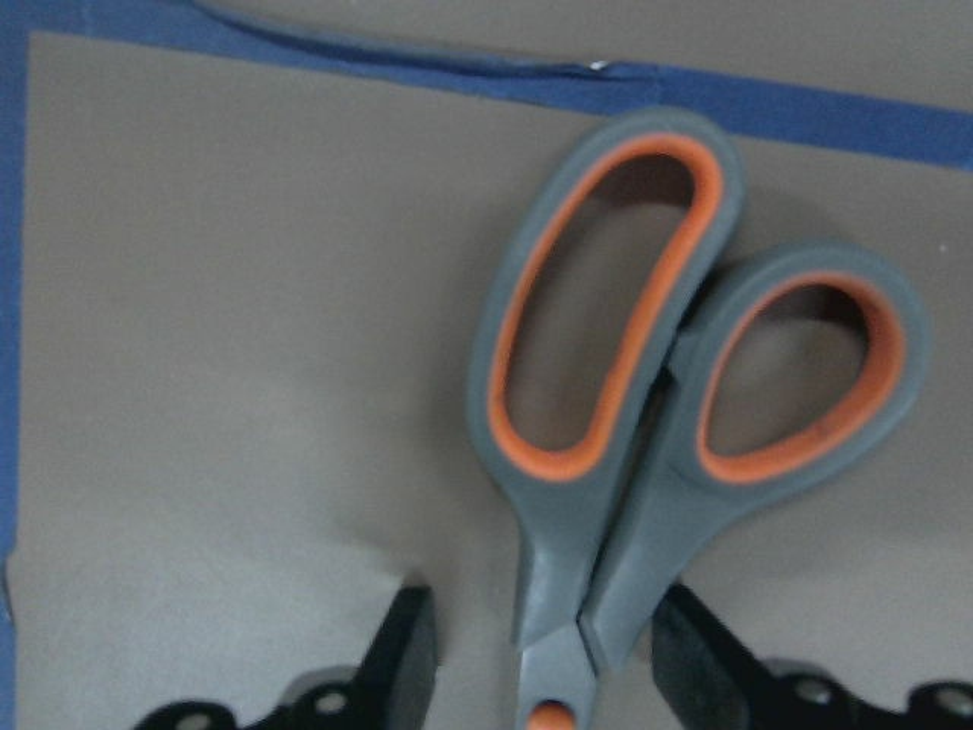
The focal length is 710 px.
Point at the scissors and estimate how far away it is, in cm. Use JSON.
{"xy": [602, 558], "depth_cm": 13.8}
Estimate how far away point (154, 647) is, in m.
0.150
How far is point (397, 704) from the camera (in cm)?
12.1
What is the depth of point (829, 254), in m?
0.120
